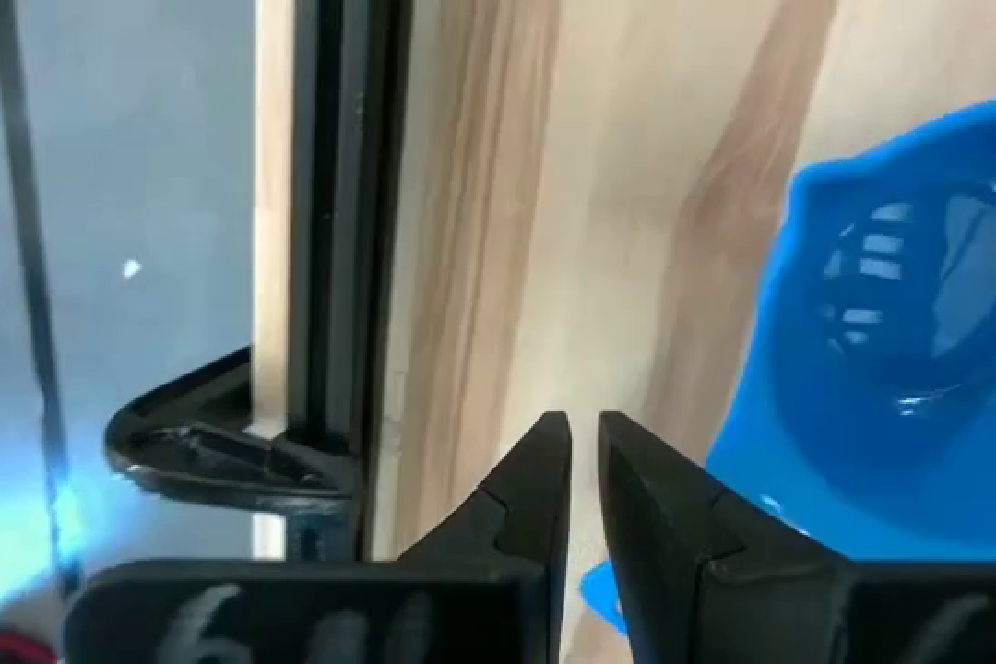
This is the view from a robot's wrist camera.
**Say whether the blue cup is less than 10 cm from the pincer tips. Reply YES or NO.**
YES

